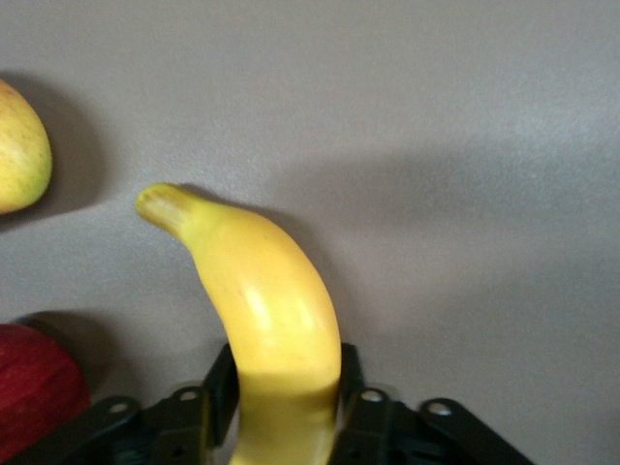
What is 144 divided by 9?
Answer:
144 divided by 9 is 16.
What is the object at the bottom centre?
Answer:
A yellow banana
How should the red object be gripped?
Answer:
Gently, around its sides
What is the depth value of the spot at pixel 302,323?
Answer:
12.3 cm
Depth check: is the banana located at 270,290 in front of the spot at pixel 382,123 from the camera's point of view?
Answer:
Yes
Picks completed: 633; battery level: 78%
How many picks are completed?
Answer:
633 picks have been completed.
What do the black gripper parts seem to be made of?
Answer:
They seem to be made of plastic, with metal screws.
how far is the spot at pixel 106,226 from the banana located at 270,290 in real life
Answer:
8.4 cm
